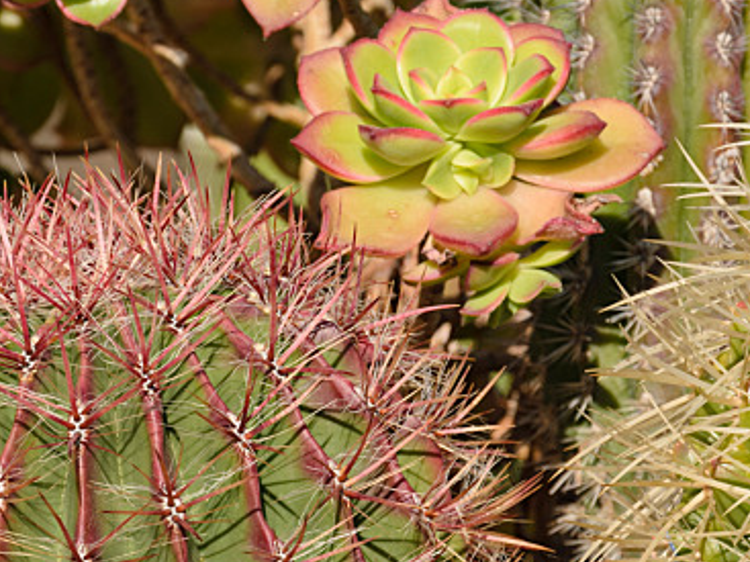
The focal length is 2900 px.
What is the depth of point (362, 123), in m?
0.853
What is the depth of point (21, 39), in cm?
110.6
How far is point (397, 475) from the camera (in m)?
0.791
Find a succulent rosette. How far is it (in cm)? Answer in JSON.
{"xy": [458, 135], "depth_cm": 84.2}
